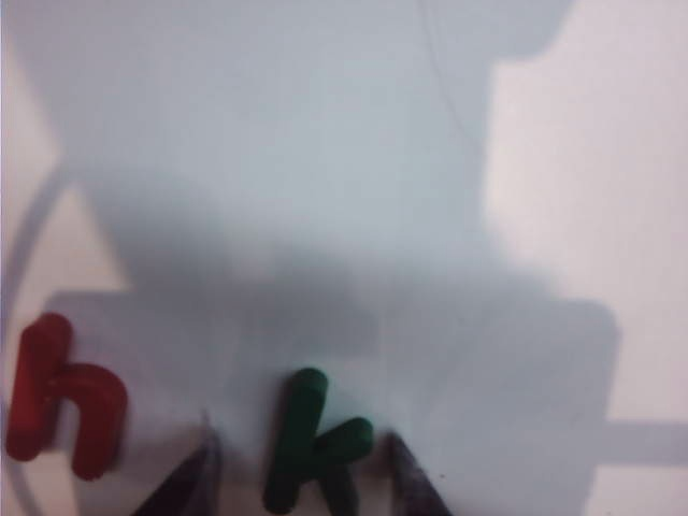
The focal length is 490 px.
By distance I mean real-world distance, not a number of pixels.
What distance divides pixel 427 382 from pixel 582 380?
0.03 m

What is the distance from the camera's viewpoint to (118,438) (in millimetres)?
102

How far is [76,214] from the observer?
8.9 cm

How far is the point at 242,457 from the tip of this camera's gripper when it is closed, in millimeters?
16

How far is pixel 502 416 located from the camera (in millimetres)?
99

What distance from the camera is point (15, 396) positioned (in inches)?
3.76

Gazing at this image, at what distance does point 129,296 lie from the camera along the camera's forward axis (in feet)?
0.30

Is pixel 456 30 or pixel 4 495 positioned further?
pixel 4 495

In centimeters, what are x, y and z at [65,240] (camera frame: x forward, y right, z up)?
(9.0, -5.2, 0.3)

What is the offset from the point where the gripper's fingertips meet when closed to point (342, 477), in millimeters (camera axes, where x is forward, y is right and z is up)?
(4, 7, -8)

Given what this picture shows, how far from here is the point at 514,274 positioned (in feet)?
0.30

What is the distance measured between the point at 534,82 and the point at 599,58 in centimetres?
1.1

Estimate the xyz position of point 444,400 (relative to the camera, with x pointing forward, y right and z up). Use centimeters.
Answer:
(9.8, 1.9, -2.9)

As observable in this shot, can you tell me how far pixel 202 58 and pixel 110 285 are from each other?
4.5 centimetres

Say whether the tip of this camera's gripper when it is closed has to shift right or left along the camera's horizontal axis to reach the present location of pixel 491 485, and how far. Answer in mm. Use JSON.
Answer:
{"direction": "right", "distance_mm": 39}

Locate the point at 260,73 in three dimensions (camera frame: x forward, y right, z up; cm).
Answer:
(8.1, -1.5, 3.0)

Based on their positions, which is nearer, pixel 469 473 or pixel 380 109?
pixel 380 109

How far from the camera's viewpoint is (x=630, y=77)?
0.08 meters

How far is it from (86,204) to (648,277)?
0.10 metres

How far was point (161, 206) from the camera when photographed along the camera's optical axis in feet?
0.29

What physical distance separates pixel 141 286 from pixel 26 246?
0.02 m

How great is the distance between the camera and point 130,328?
95 mm

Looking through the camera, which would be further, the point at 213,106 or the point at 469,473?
the point at 469,473

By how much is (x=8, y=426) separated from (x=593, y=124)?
12.4cm
